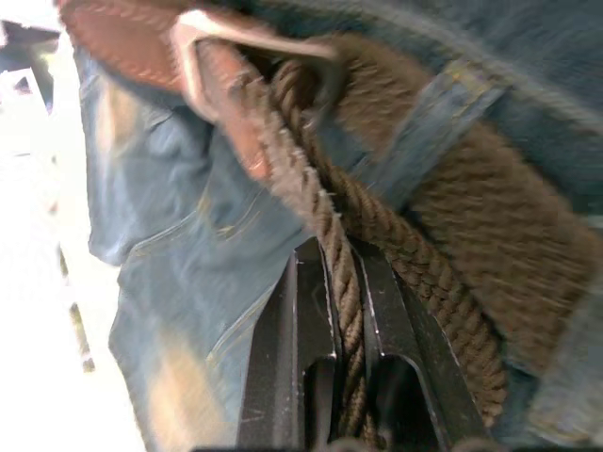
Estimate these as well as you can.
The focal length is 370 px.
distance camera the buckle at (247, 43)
about 9.3 centimeters

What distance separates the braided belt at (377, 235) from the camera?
about 9.7 centimeters

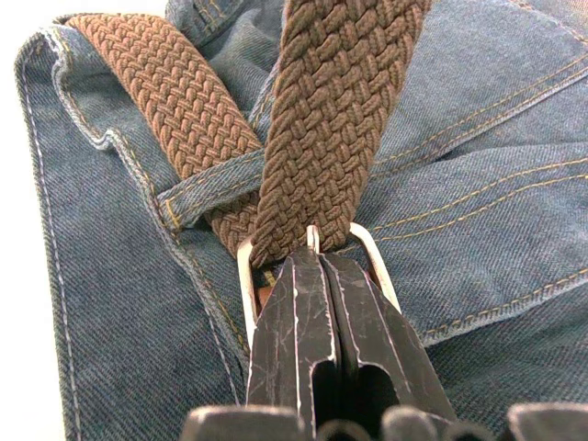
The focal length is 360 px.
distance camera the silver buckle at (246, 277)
about 9.6 centimeters

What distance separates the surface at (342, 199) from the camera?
about 9.4 centimeters

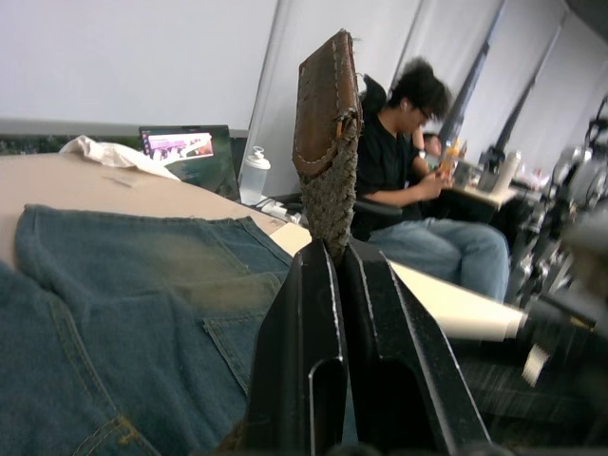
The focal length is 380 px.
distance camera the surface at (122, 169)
about 61.5 centimeters

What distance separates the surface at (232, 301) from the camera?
about 35.3 centimeters

